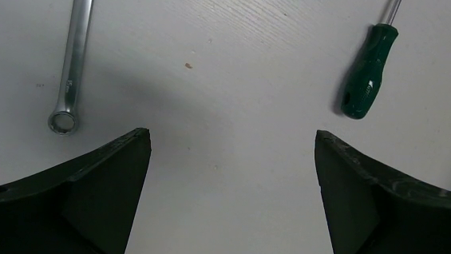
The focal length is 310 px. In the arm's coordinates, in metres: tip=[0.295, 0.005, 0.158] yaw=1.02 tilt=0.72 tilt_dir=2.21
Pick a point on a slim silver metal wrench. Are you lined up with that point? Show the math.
Slim silver metal wrench: at (77, 25)
Where the gripper would land, going straight down: (187, 84)
Gap right in the picture ≈ -0.085 m
Gap up in the picture ≈ 0.052 m
Picture right, in the arm's axes = (cos(yaw), sin(yaw)) = (cos(1.02), sin(1.02)) = (0.523, 0.852)
Picture up, in the arm's axes = (-sin(yaw), cos(yaw)) = (-0.852, 0.523)
Move = gap right * picture right + gap up * picture up = -0.085 * (0.523, 0.852) + 0.052 * (-0.852, 0.523) = (-0.089, -0.045) m
New position = tip + move = (0.295, 0.005) + (-0.089, -0.045) = (0.206, -0.040) m
Distance to move = sqrt((-0.089)^2 + (-0.045)^2) = 0.100 m
Lined up (within 0.02 m)? 0.100 >= 0.02, so no
